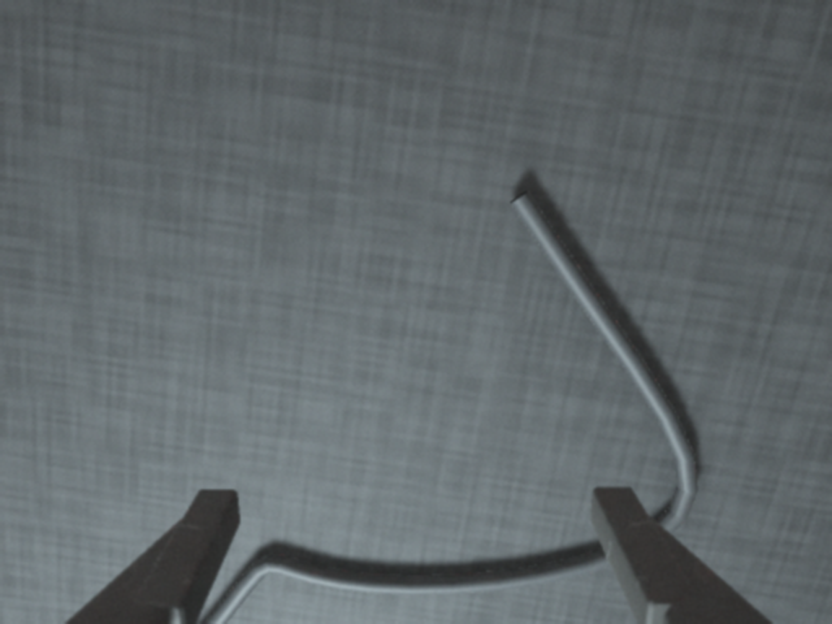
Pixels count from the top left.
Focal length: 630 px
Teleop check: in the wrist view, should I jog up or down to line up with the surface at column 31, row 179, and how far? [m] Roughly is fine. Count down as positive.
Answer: -0.05
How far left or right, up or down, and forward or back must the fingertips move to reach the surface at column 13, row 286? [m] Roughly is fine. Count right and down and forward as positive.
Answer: -0.13, -0.01, 0.11
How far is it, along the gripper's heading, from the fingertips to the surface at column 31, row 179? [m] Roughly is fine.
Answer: 0.11
